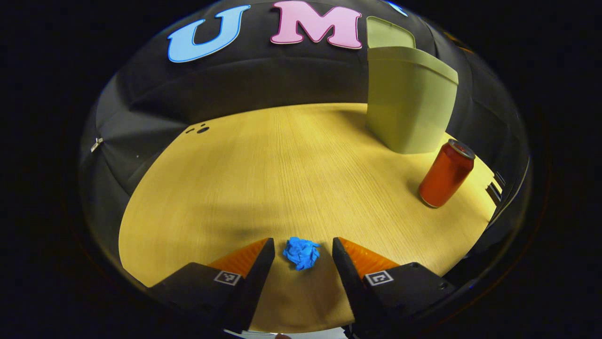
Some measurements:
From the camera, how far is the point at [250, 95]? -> 48.9 centimetres.
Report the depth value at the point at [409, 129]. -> 24.8 centimetres.
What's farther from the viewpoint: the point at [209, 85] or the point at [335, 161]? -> The point at [209, 85].
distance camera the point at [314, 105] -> 56.8 centimetres.
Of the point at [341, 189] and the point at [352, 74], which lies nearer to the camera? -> The point at [341, 189].
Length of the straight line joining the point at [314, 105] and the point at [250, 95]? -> 26.4 centimetres.
